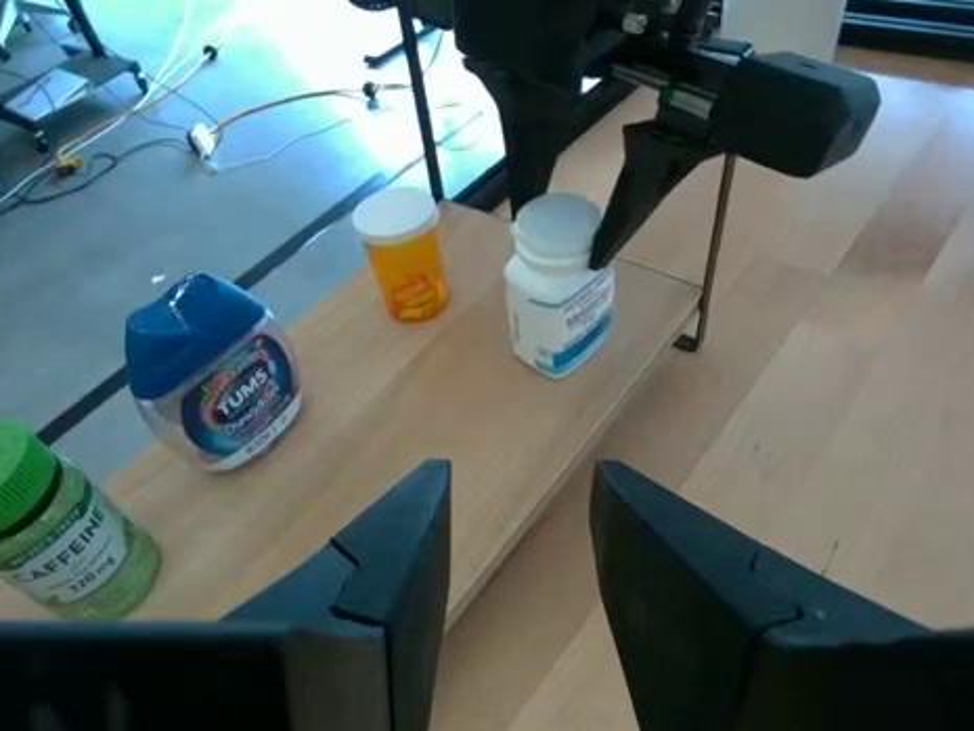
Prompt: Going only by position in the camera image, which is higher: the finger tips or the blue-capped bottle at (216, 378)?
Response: the blue-capped bottle at (216, 378)

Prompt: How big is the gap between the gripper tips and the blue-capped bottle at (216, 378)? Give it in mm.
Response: about 206 millimetres

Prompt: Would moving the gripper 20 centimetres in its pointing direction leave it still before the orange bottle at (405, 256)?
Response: yes

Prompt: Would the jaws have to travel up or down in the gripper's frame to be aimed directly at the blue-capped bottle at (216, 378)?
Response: down

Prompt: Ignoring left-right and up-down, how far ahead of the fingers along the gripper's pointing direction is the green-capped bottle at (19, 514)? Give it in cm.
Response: about 10.5 centimetres

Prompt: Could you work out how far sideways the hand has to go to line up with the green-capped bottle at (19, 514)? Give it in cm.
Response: left by 16.1 centimetres

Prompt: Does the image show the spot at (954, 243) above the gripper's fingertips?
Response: yes

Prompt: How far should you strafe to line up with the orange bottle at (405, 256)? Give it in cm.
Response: left by 3.8 centimetres

